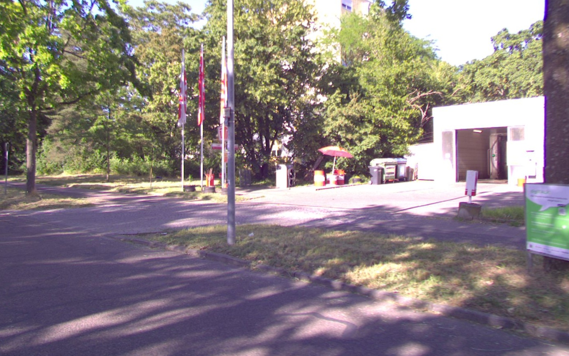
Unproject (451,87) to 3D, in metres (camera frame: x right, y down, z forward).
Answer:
(12.99, -6.89, 31.71)

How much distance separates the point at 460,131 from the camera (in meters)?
26.4

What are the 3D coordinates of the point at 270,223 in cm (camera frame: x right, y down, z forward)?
(-40, 121, 1120)

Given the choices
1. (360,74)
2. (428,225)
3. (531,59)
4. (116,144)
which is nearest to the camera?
(428,225)

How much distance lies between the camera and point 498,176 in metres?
28.9

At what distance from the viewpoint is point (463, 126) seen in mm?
23186

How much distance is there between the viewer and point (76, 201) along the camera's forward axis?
1846 centimetres

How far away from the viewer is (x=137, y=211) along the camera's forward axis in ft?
49.2

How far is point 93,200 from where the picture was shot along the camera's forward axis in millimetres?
19209

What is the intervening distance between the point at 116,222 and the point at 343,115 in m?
15.5

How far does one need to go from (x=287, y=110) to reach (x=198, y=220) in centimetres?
1389

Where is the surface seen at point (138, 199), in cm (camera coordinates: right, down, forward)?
(-706, 99, 1938)

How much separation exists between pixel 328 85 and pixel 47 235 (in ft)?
69.2

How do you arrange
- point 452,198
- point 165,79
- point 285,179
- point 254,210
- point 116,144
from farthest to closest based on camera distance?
point 165,79 → point 116,144 → point 285,179 → point 452,198 → point 254,210

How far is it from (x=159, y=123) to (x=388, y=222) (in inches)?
1296

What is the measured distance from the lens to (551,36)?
16.8 feet

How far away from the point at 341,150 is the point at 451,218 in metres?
10.8

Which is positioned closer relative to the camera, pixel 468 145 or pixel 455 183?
pixel 455 183

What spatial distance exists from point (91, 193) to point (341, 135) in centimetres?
1527

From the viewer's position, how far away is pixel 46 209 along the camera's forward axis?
15614 millimetres

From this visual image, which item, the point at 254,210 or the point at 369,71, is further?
the point at 369,71

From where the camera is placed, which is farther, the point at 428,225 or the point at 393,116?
the point at 393,116

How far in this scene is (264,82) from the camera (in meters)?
21.1
